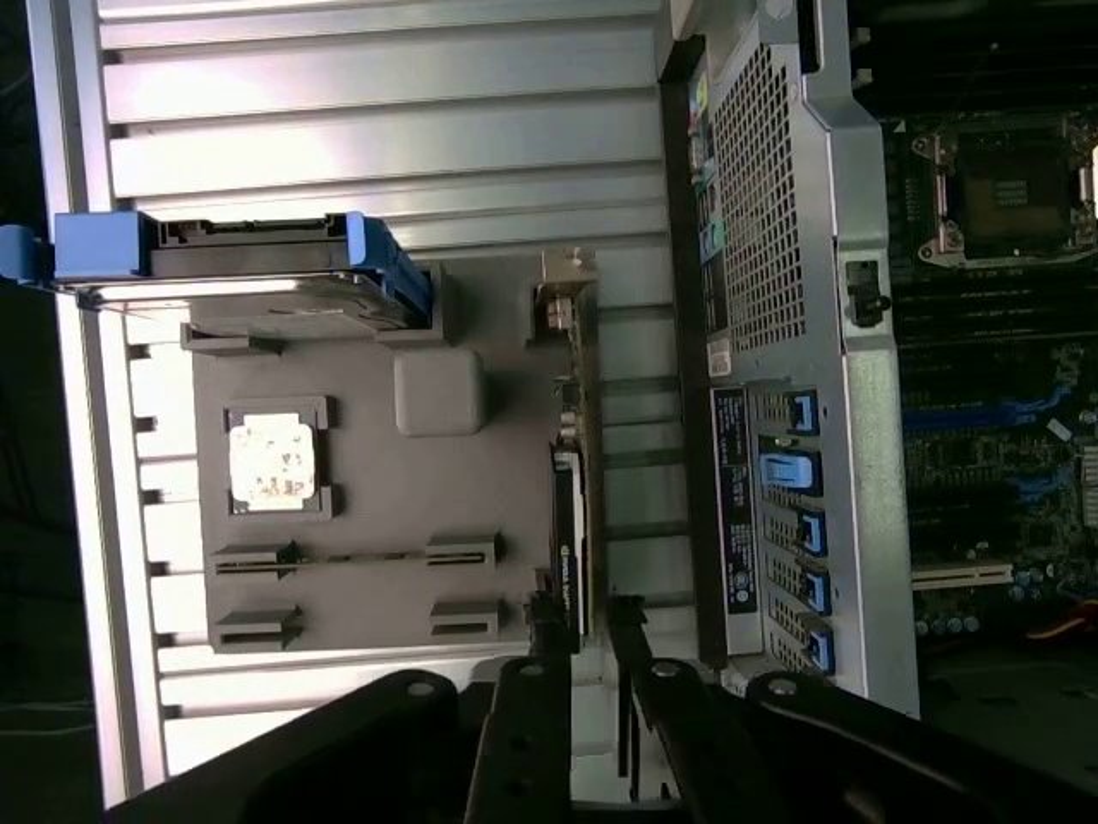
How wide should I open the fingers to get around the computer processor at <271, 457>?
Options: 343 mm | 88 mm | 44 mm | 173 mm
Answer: 44 mm
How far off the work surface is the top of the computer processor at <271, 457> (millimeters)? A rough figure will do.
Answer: 22 mm
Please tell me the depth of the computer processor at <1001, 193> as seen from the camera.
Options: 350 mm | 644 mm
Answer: 350 mm
